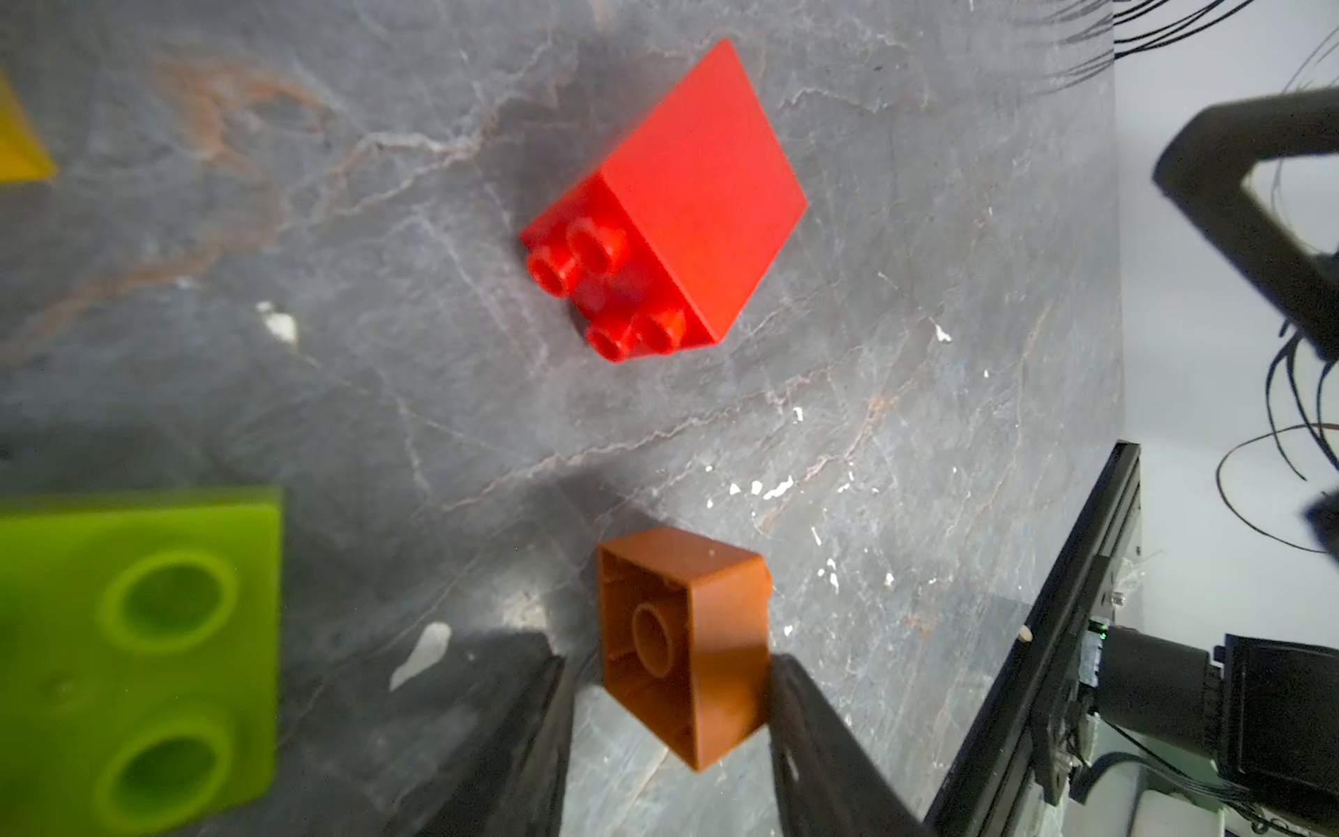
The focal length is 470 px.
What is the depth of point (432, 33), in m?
0.080
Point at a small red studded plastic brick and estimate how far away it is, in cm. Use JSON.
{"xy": [657, 245], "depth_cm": 7.2}
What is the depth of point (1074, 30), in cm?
33.3
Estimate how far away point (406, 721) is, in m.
0.080
